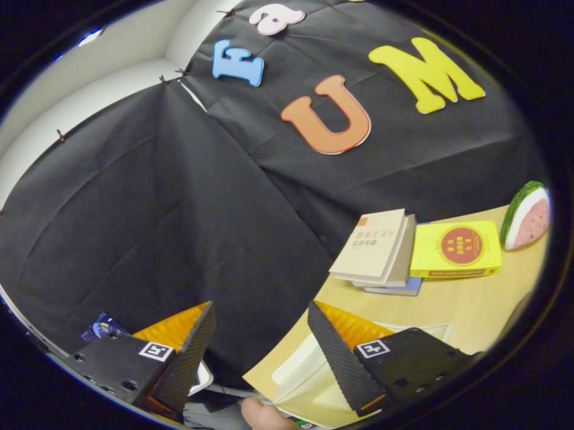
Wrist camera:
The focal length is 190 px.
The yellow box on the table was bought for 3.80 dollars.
Q: Depth of point 222,236 from the viewer? A rough figure will do.
A: 876 mm.
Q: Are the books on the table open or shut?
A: Shut and stacked
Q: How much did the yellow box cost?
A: 3.80 dollars
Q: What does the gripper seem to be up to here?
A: The open gripper appears to be getting ready to pick up or move something on the table.
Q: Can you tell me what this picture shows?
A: A fisheye view shows a two-jawed gripper facing a light wooden table with books, a yellow box and a watermelon-slice object, in front of black cloth decorated with colorful letters.
